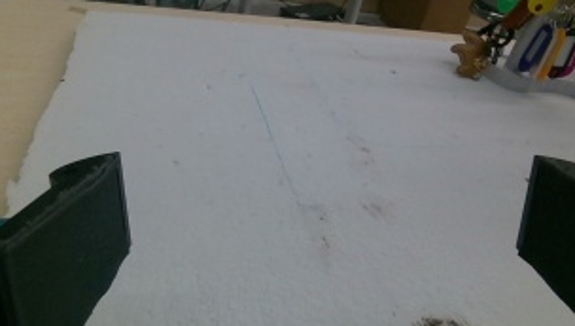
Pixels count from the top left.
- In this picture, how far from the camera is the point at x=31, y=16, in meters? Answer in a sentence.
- The point at x=31, y=16 sits 0.383 m from the camera.
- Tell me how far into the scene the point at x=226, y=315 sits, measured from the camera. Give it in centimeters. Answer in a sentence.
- Seen from the camera, the point at x=226, y=315 lies at a depth of 16.5 cm.
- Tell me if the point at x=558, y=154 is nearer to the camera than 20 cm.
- Nope
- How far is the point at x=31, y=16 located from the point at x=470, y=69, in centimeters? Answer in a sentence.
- Going straight from the point at x=31, y=16 to the point at x=470, y=69 covers 42.9 cm.
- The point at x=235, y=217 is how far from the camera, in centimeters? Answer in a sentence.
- The camera sees the point at x=235, y=217 at a depth of 20.6 cm.
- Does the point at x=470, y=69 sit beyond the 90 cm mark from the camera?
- Nope
